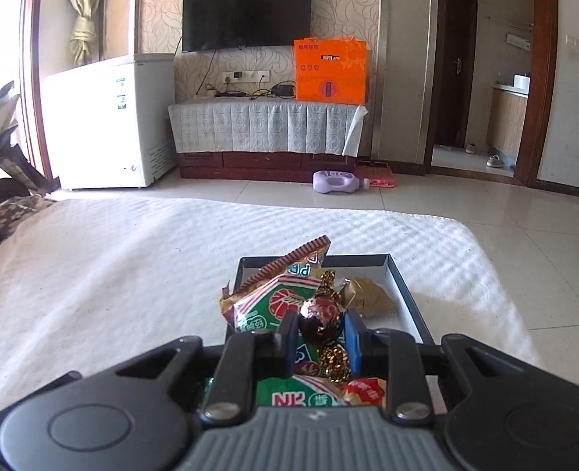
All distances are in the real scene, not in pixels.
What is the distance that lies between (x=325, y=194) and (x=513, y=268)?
109.1cm

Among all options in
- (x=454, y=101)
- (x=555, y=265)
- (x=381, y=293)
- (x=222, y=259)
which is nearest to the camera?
(x=381, y=293)

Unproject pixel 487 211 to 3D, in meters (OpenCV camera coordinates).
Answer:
(1.195, -0.149, 1.713)

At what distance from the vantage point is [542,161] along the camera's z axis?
201.2 cm

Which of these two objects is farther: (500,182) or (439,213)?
(500,182)

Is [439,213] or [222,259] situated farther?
[439,213]

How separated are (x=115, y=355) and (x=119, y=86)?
190.5 centimetres

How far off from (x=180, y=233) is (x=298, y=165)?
1540mm

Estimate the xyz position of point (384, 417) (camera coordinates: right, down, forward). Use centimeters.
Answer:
(1.8, 3.7, 5.6)

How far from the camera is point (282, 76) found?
6.891 ft

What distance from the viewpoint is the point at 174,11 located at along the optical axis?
194.0 cm

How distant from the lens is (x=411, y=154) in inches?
85.96

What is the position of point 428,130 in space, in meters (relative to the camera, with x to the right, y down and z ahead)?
(0.989, -0.759, 2.107)

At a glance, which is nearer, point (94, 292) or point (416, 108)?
point (94, 292)

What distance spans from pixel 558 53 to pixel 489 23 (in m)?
1.290

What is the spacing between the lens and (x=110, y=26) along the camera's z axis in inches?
78.18

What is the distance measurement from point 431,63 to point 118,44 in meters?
2.411

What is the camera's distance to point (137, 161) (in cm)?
187.0

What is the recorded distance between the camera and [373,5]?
1.754 metres

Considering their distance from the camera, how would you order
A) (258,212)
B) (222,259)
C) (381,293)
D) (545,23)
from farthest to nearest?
(545,23)
(258,212)
(222,259)
(381,293)

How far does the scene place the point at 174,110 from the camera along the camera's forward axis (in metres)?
1.885

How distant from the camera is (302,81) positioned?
173.2cm

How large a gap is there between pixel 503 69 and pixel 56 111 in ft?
13.892
